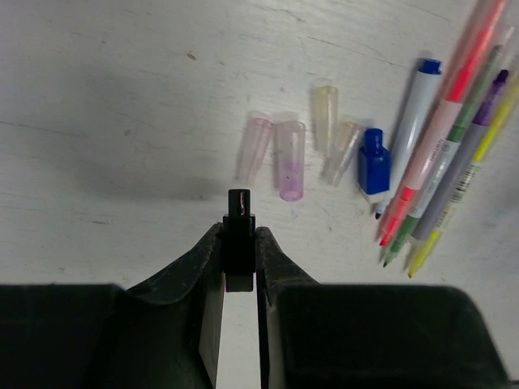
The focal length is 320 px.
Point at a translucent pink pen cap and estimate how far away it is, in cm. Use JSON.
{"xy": [290, 130], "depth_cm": 14.6}
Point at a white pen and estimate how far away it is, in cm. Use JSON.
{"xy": [426, 81], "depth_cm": 14.1}
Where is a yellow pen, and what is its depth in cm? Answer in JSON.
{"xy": [503, 113], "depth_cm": 15.9}
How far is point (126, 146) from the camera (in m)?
0.143
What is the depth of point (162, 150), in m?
0.147
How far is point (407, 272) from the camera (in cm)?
22.9
